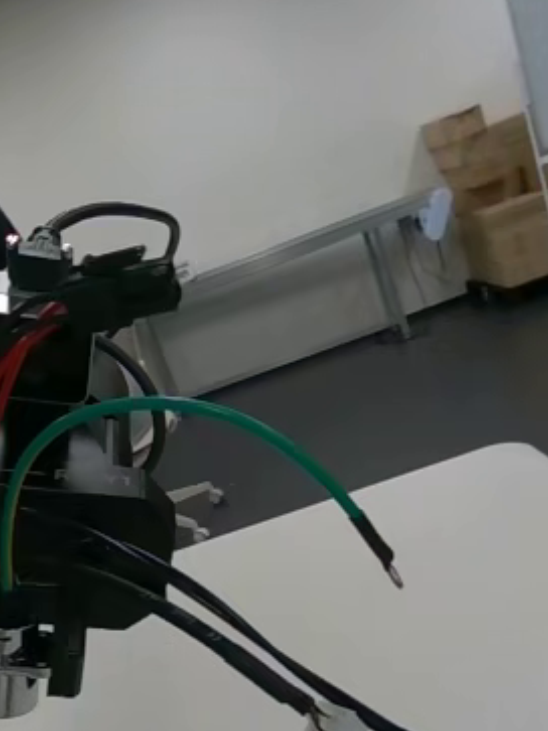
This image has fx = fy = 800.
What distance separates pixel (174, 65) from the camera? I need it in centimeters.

496.3 centimeters

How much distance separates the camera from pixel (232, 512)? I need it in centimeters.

331.6 centimeters

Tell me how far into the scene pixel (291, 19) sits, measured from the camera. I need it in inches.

196.1 inches

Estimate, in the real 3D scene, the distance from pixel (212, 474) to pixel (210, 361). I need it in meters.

1.506 meters

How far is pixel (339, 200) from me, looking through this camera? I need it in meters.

5.135 meters

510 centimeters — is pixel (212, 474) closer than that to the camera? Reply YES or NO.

YES

